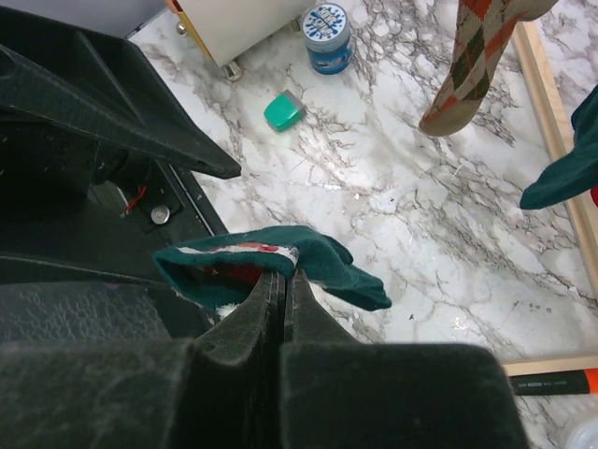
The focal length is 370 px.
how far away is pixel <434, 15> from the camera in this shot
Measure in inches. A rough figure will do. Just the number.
21
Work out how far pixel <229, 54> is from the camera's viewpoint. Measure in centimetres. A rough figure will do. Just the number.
50
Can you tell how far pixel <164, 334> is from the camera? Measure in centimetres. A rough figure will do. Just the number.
51
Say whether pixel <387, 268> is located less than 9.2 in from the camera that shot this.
no
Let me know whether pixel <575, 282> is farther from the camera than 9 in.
yes
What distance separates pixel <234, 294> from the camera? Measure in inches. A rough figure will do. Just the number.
6
